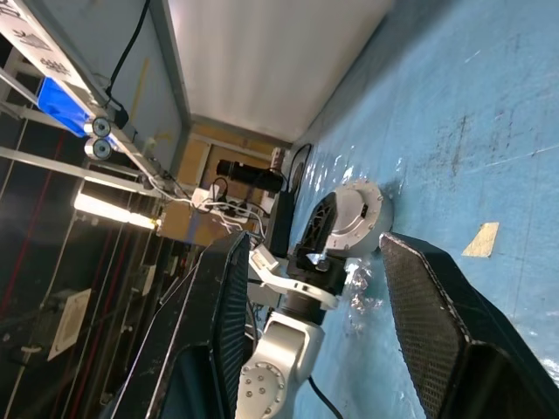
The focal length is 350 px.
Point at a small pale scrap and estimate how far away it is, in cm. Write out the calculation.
Location: (480, 248)
Endpoints: (474, 256), (498, 222)
Size in the image = sqrt((498 - 474)^2 + (256 - 222)^2) = 42 px
True size: about 2.8 cm
Distance from the camera = focal length * true size / size in the image = 350 * 2.8 / 42 = 23.3 cm
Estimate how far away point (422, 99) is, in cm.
40.8
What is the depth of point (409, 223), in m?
0.35
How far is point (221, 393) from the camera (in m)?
0.07
